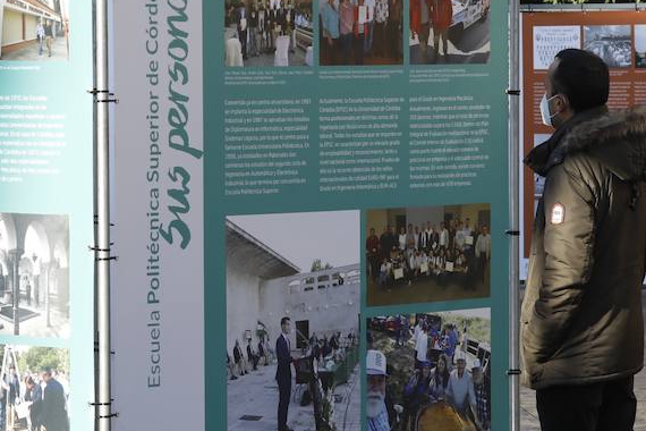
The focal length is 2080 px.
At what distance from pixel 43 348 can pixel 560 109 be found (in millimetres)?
1931

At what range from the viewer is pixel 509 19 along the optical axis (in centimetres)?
788

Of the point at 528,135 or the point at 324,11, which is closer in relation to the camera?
the point at 324,11

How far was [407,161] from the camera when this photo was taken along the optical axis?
298 inches

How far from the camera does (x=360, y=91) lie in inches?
292

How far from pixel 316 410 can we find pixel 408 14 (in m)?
1.47

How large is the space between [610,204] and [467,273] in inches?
35.3

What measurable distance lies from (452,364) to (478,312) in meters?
0.22

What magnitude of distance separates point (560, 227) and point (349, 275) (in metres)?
0.87

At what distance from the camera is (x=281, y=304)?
729 centimetres

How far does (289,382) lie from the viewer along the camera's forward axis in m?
7.34

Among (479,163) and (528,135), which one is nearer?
(479,163)

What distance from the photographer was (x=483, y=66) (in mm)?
7777

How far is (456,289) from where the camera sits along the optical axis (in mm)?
7699

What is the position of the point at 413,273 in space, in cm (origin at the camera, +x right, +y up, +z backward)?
(33, -21, -760)

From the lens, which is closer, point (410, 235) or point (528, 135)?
point (410, 235)

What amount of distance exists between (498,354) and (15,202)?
199cm

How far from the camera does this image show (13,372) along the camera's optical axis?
7086 millimetres

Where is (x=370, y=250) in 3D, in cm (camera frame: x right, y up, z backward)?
(17, -12, -747)

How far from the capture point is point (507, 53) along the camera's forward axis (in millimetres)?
7865

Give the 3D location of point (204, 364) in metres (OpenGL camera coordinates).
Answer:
(-0.41, -0.51, -7.14)
